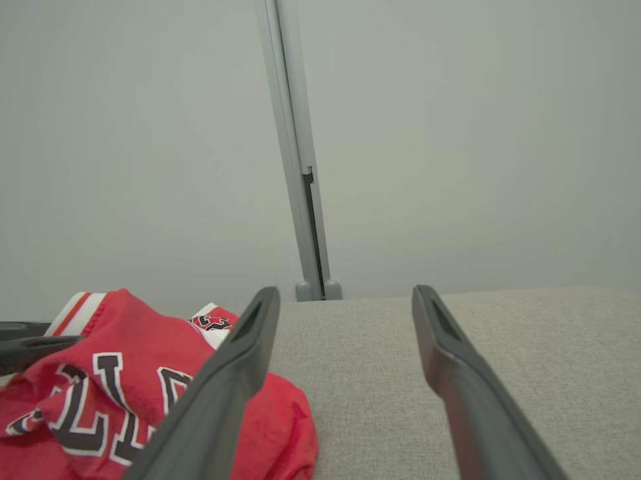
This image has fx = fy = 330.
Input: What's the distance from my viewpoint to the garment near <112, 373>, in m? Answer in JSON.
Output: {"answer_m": 0.175}
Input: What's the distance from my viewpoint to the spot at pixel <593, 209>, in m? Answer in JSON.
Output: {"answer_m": 0.636}
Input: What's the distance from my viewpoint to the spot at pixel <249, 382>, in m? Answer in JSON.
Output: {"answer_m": 0.083}
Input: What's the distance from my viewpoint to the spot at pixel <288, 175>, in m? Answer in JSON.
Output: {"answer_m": 0.690}
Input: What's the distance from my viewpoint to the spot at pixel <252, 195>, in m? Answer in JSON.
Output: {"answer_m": 0.714}
